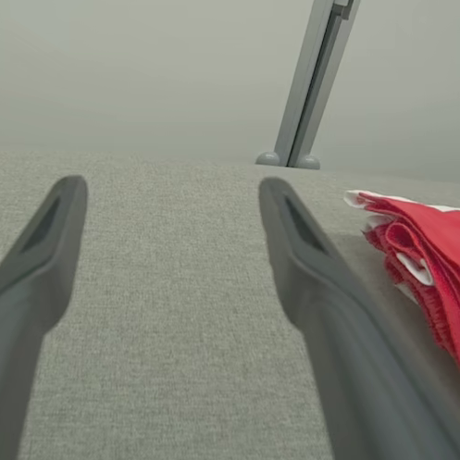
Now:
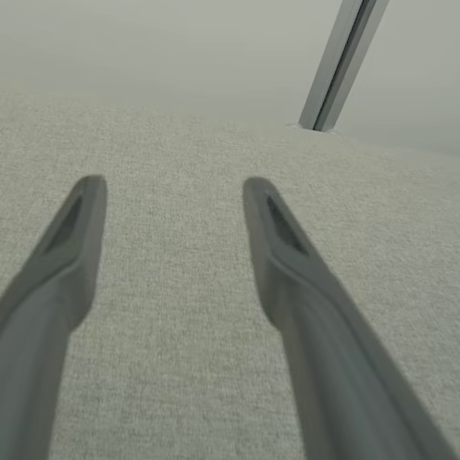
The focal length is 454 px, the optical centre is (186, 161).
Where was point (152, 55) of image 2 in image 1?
[119, 96]
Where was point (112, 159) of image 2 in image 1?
hidden
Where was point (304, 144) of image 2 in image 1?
hidden
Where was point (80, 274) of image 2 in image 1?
on the gripper
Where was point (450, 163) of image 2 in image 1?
[425, 194]
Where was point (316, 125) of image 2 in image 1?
[292, 154]
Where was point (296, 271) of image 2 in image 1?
on the gripper
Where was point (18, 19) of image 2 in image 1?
out of view
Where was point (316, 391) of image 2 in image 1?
on the gripper
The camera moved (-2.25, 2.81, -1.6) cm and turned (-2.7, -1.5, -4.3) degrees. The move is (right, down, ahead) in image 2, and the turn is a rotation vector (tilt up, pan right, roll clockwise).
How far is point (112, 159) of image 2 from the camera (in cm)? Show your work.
Same point in image 1: hidden, so can't triangulate
Depth ~ 32.9 cm
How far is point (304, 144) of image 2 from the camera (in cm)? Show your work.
Same point in image 1: hidden, so can't triangulate
Depth ~ 41.6 cm
